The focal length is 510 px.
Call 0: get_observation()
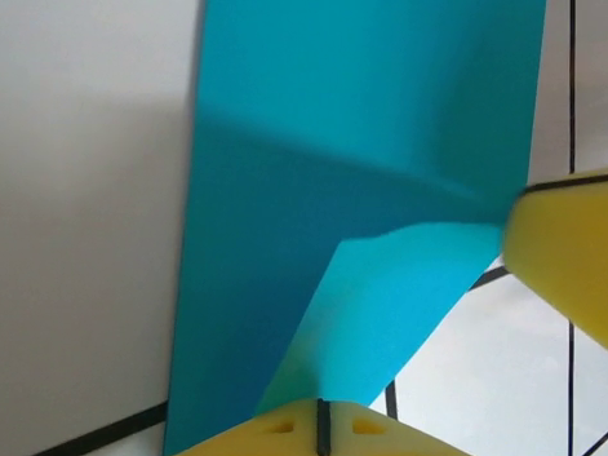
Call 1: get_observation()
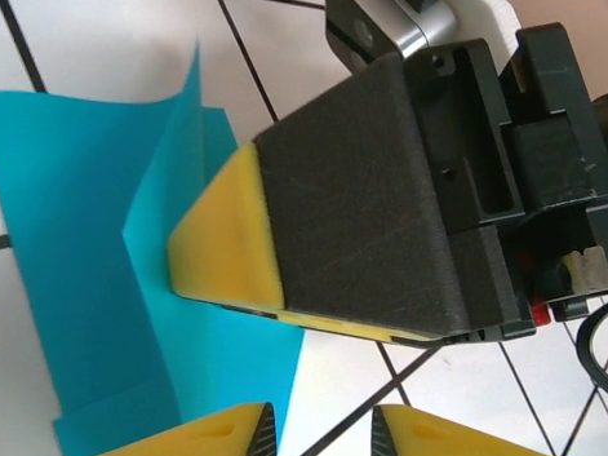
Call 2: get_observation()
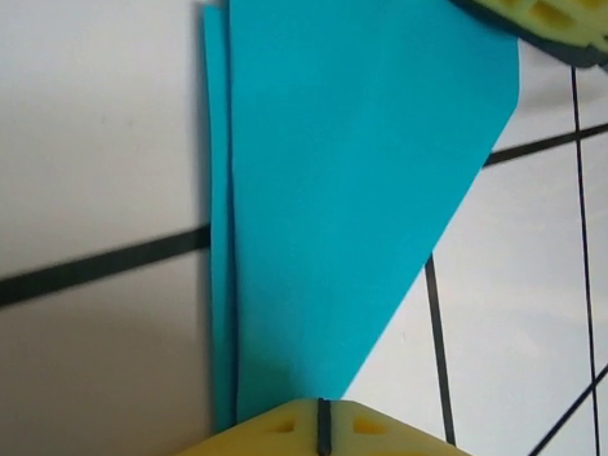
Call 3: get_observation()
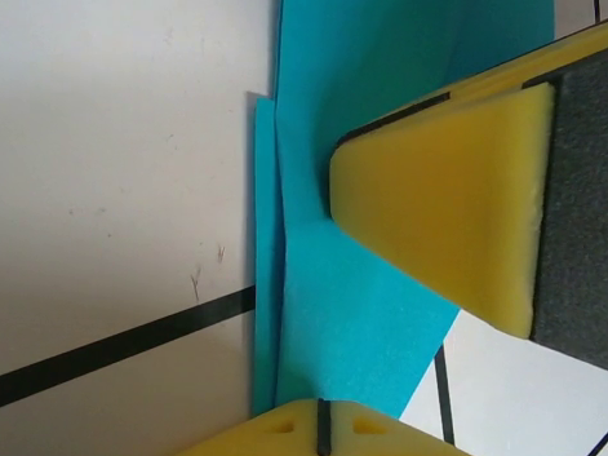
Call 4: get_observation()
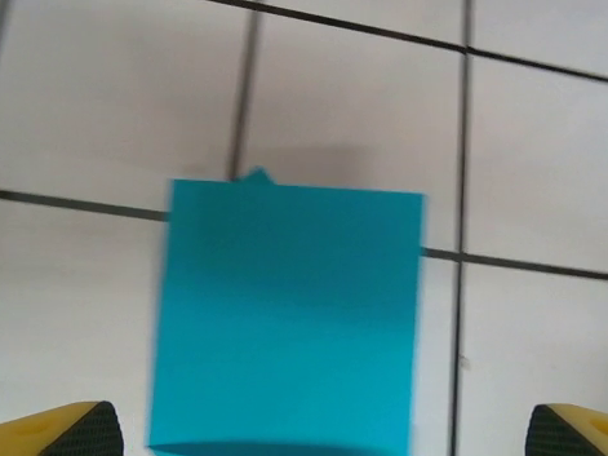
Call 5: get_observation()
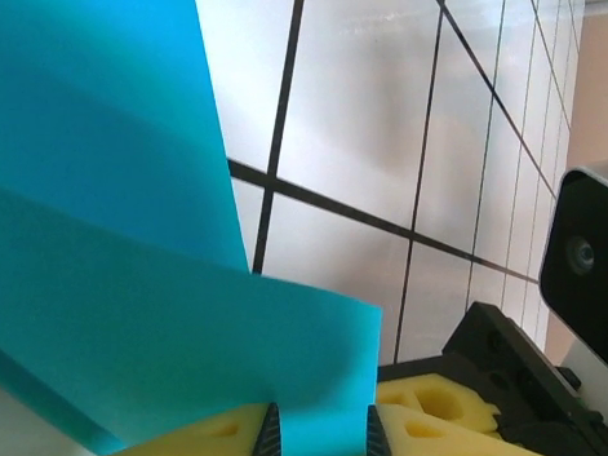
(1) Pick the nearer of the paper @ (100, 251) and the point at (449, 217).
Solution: the paper @ (100, 251)
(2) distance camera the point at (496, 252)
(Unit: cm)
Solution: Estimated at 34.7 centimetres.
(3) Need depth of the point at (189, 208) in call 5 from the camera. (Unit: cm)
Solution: About 10.3 centimetres from the camera.
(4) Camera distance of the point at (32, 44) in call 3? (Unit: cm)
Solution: Roughly 6.6 centimetres.
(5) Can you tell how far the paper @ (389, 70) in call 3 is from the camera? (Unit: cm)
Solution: Maybe 10.5 centimetres.
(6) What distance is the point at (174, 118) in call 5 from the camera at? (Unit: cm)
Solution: Roughly 9.8 centimetres.
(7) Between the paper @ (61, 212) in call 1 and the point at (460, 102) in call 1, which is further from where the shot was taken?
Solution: That would be the paper @ (61, 212) in call 1.
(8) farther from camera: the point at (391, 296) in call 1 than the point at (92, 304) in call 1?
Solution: No.
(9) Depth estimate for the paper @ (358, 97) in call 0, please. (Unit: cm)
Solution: Somewhere near 12.0 centimetres.
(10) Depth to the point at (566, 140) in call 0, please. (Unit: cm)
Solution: Depth: 18.1 centimetres.
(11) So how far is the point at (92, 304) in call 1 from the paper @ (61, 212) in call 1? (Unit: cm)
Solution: ~2.9 centimetres
